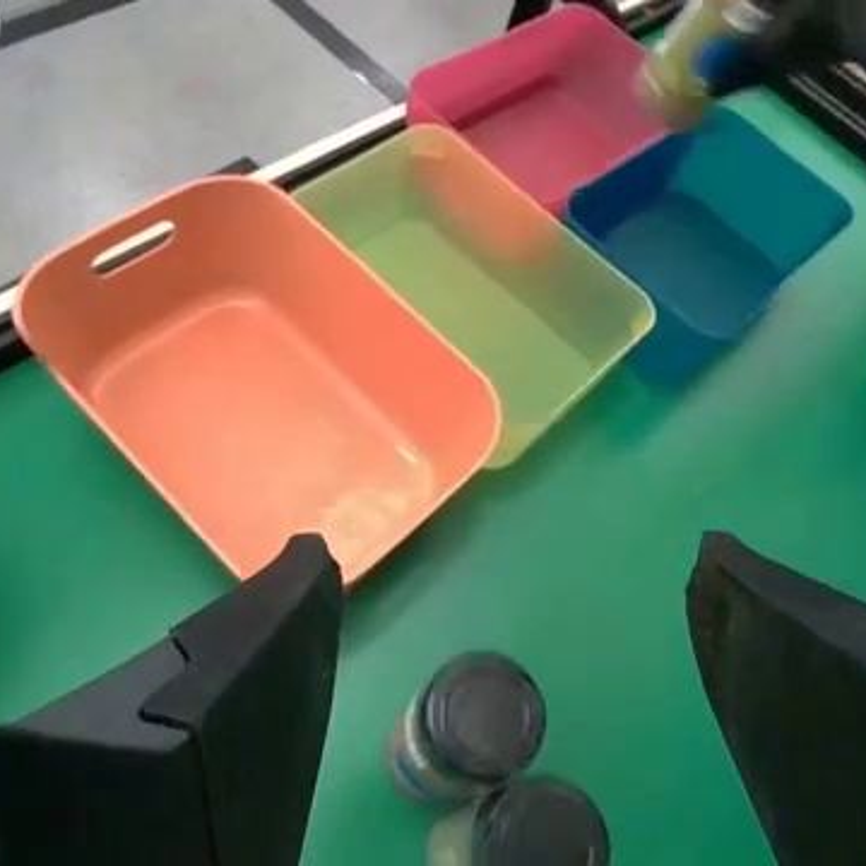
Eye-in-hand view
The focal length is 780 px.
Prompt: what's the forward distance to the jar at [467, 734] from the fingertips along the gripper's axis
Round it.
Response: About 12 cm.

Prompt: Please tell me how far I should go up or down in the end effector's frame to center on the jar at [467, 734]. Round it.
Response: Down 13 cm.

